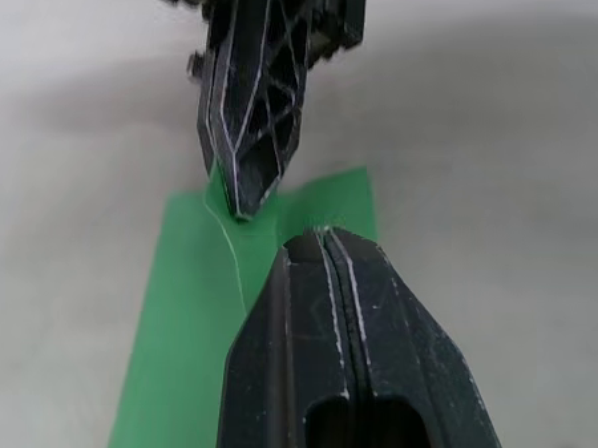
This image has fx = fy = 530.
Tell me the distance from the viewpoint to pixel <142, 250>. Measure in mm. About 178 mm
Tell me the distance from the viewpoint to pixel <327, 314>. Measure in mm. About 68 mm
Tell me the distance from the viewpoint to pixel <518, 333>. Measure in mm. About 146 mm
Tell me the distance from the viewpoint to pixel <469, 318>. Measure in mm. About 150 mm
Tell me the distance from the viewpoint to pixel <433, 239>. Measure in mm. About 169 mm
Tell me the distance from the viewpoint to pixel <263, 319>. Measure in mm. About 70 mm
